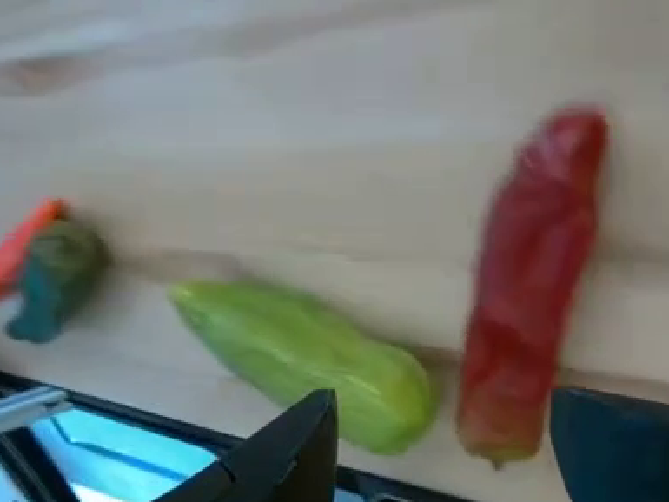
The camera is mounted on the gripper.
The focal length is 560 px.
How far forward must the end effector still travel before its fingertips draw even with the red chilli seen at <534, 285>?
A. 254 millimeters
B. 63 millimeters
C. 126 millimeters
B
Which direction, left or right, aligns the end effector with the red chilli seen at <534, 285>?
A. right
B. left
A
